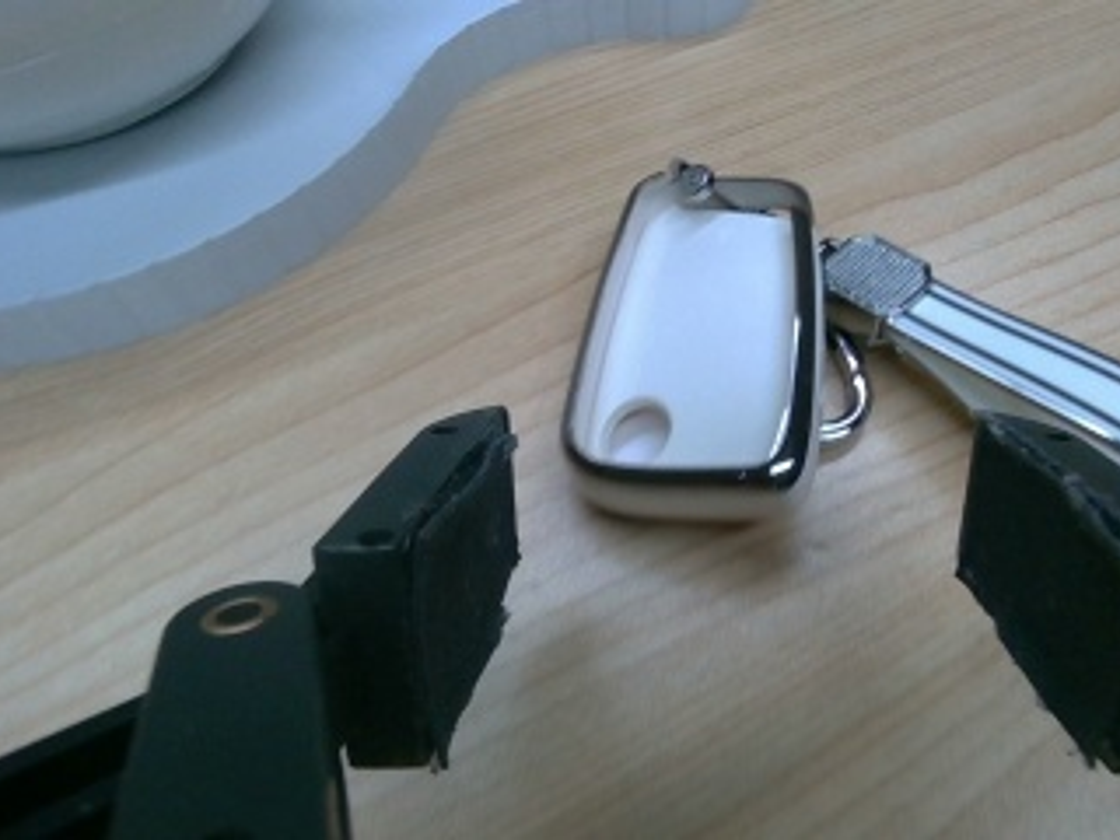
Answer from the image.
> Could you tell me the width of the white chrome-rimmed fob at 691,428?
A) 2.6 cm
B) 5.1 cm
B)
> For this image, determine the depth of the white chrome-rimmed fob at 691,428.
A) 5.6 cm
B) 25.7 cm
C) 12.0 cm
C)
